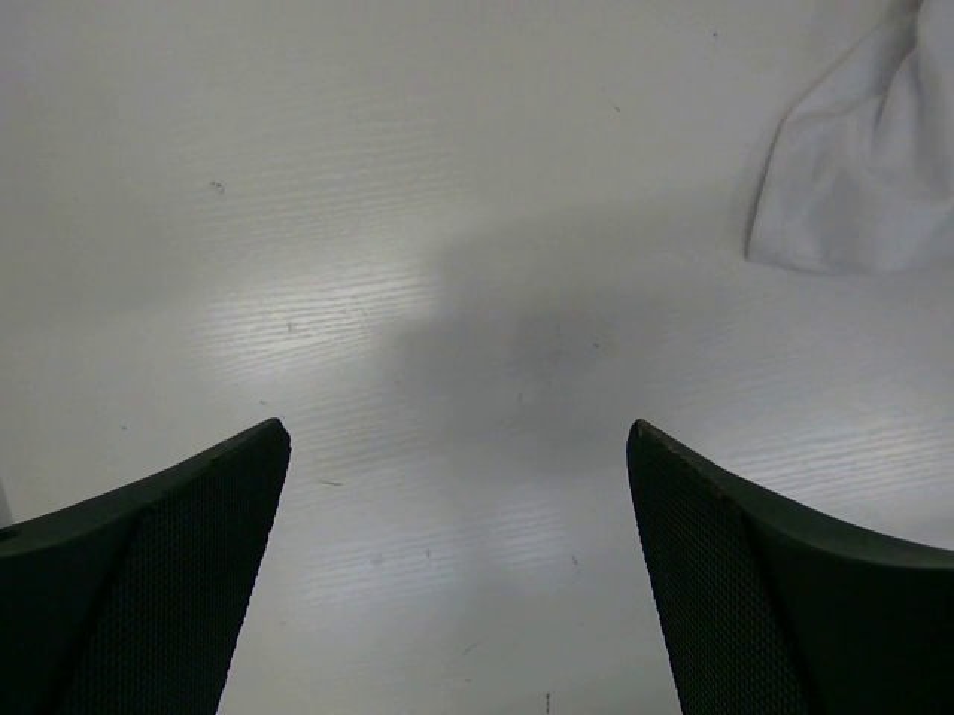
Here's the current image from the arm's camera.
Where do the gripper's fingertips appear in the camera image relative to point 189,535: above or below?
above
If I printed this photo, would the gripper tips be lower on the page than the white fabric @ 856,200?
yes
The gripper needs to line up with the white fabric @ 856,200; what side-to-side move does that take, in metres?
0.207 m to the right
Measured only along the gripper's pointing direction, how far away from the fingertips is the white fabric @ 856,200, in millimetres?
184 mm
